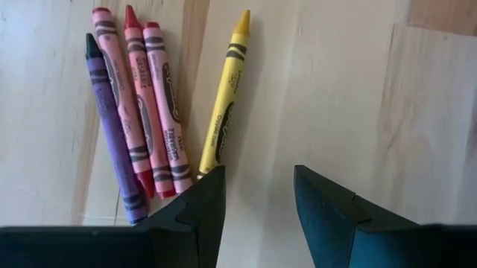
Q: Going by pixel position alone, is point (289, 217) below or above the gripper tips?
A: below
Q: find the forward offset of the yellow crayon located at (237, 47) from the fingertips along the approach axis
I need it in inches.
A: 0.8
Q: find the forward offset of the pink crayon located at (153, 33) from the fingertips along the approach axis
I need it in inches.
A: 0.9
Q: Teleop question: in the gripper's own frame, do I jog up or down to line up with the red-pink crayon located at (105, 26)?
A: up
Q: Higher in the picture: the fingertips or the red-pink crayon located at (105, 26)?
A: the red-pink crayon located at (105, 26)
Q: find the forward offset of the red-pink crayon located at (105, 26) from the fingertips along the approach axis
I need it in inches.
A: 1.0
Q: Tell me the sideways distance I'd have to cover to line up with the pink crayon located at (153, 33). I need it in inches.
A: left: 2.0
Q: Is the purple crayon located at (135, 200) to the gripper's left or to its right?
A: left
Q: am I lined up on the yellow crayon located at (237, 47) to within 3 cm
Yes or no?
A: no
